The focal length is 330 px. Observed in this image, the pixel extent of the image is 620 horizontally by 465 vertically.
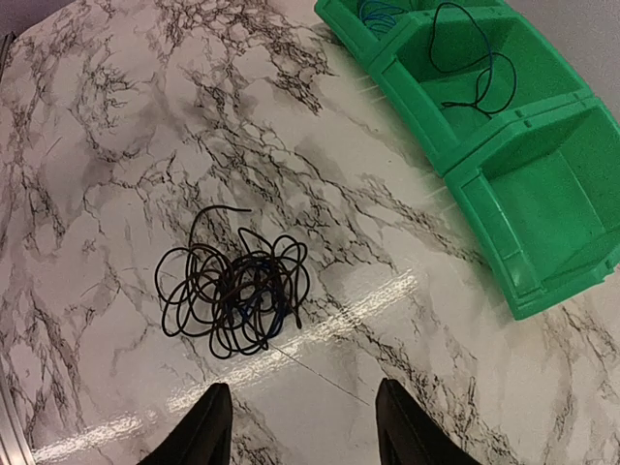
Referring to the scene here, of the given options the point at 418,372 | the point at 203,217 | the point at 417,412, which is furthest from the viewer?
the point at 203,217

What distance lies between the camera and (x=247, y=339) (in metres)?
0.222

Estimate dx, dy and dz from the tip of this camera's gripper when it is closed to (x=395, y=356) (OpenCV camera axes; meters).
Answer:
(0.064, 0.036, 0.123)

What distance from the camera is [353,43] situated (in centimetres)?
28.2

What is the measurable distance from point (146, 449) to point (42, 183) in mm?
279

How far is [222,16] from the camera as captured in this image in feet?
1.179

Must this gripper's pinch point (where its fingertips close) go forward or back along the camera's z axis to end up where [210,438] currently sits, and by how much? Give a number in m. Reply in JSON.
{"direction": "back", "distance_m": 0.020}

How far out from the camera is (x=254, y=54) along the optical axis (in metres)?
0.326

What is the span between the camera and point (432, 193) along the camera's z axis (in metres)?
0.260

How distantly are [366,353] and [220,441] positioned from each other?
15.4 cm

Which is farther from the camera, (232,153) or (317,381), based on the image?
(232,153)

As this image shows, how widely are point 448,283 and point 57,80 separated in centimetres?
51.7

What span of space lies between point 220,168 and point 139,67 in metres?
0.195

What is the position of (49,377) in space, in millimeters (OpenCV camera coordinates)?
(-215, 126, 210)

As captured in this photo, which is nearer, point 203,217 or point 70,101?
point 203,217

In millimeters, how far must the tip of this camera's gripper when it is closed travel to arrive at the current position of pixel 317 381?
129

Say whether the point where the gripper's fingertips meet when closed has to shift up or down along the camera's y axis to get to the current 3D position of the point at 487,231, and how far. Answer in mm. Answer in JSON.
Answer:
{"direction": "up", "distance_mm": 51}

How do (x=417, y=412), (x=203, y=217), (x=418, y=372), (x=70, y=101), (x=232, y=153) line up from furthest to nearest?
(x=70, y=101), (x=232, y=153), (x=203, y=217), (x=418, y=372), (x=417, y=412)

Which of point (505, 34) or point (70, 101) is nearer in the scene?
point (505, 34)

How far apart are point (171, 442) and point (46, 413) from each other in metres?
0.258

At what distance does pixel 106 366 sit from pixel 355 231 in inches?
8.76

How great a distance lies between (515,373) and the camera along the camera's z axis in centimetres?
20.5

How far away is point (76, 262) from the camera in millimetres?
247

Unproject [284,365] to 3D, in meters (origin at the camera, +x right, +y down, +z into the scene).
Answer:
(-0.012, 0.093, 0.217)

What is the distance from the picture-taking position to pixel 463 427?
194 millimetres

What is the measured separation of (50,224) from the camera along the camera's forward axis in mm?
261

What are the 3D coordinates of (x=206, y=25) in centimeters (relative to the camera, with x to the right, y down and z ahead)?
(-11.9, -25.5, 35.4)
